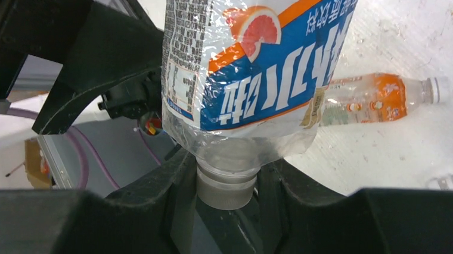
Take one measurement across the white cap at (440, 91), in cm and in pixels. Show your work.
Real size ≈ 2.8 cm
Edge pixels: (439, 77), (442, 102)
Size in pixels = √((442 - 439)² + (102 - 77)²) = 25 px
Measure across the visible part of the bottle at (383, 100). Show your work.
Real size ≈ 5.8 cm
Edge pixels: (382, 73), (385, 121)
Size in pixels = √((385 - 382)² + (121 - 73)²) = 48 px
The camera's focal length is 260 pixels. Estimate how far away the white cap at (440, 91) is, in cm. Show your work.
Distance from the camera = focal length · real size / size in pixels = 260 · 2.8 / 25 = 29.1 cm
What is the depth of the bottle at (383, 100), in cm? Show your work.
Distance from the camera = focal length · real size / size in pixels = 260 · 5.8 / 48 = 31.4 cm
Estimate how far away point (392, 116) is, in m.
0.308
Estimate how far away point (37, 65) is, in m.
0.595
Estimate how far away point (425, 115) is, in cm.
32.9
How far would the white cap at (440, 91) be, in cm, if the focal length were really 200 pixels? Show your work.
Distance from the camera = focal length · real size / size in pixels = 200 · 2.8 / 25 = 22.4 cm
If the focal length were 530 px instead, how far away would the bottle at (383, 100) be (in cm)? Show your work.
Distance from the camera = focal length · real size / size in pixels = 530 · 5.8 / 48 = 64.0 cm
